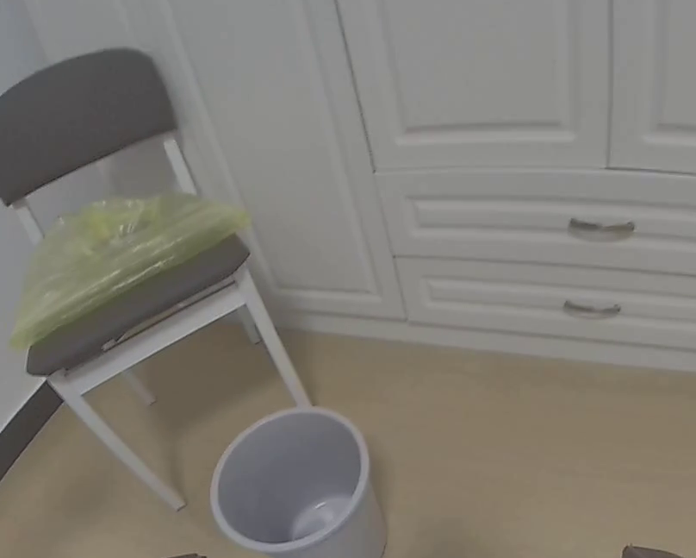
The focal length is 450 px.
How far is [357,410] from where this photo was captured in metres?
0.93

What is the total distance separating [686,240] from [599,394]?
1.174ft

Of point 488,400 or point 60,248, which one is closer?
point 60,248

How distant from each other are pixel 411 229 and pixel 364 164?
5.99 inches

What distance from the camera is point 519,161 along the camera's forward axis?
68.5 centimetres

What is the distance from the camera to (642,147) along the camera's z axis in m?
0.58

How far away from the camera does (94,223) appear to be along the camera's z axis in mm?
768

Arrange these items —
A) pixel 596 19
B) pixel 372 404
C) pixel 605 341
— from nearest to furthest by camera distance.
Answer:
1. pixel 596 19
2. pixel 605 341
3. pixel 372 404

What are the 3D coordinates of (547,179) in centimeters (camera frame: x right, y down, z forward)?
(31.7, -16.6, 67.6)

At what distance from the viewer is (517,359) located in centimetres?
93.8

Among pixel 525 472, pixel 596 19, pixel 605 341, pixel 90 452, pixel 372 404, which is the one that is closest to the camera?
pixel 596 19

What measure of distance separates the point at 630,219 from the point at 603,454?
420mm

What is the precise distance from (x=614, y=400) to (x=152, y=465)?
1.02 m

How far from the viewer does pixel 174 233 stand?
69.9cm

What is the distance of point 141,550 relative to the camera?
769mm

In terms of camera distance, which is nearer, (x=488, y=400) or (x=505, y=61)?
(x=505, y=61)

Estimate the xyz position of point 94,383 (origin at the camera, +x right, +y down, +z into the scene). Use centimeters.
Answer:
(-40.5, 15.3, 65.3)

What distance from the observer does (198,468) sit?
91.2 centimetres

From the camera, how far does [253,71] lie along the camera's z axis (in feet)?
2.59

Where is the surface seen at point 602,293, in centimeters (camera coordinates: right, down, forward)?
(47.0, 1.9, 74.9)

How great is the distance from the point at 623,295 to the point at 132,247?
84.3 centimetres

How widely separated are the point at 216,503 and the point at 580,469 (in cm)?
60.8

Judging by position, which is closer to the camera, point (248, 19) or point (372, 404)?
point (248, 19)
